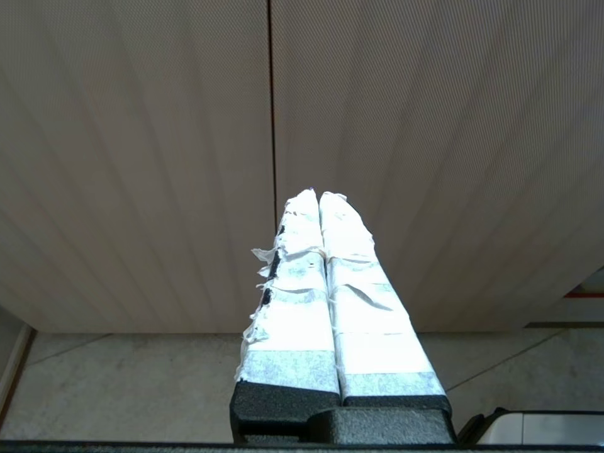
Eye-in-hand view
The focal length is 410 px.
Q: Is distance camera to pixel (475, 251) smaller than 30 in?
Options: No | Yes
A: Yes
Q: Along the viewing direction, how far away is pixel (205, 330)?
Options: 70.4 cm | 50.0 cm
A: 70.4 cm
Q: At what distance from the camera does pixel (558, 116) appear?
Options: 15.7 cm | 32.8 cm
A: 32.8 cm
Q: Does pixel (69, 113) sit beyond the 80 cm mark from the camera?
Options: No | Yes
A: No
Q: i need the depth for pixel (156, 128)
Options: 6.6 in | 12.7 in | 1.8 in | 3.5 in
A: 12.7 in
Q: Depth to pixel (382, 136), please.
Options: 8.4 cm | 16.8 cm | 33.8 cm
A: 33.8 cm
